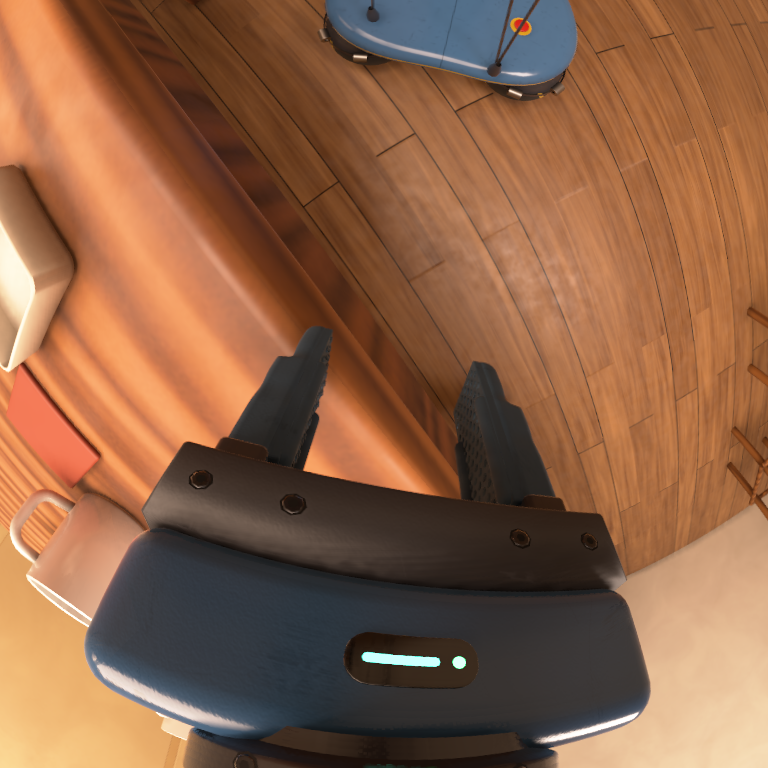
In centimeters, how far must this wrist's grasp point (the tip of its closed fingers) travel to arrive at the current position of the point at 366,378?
3.8

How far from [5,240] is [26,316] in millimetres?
75

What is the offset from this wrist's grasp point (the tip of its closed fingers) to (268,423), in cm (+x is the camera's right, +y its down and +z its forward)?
(-3.5, 1.5, -6.5)

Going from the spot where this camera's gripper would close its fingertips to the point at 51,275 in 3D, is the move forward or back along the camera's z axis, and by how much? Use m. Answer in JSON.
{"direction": "back", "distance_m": 0.039}

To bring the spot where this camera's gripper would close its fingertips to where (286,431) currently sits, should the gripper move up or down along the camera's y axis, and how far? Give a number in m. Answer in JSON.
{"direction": "down", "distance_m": 0.017}

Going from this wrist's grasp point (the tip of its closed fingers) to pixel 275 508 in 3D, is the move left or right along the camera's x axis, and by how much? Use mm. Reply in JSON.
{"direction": "left", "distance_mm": 24}

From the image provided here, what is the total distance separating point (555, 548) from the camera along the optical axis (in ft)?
0.200

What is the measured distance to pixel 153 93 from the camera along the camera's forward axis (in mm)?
112

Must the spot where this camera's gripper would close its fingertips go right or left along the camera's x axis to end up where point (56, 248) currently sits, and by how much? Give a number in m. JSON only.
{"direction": "left", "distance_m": 0.167}

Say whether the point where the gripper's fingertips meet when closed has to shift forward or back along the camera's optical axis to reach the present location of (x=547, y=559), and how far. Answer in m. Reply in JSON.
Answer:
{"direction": "back", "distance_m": 0.095}

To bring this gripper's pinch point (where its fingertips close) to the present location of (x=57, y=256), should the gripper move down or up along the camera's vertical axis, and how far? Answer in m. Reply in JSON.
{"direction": "up", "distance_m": 0.057}

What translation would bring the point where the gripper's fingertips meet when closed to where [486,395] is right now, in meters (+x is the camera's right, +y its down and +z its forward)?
(0.031, 0.009, -0.028)

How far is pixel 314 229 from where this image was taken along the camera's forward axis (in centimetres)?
99.5

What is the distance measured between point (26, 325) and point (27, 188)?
75mm

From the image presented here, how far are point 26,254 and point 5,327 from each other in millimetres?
89

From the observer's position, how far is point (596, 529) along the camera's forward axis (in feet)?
0.218

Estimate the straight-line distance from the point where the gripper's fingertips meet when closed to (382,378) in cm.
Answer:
5.6

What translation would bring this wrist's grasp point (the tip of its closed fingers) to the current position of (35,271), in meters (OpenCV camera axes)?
(-0.165, -0.046, -0.049)

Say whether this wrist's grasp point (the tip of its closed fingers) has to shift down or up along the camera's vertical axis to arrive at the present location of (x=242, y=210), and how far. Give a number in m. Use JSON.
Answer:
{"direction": "up", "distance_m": 0.077}

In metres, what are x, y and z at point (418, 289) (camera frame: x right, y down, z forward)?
(0.106, -0.289, 1.077)
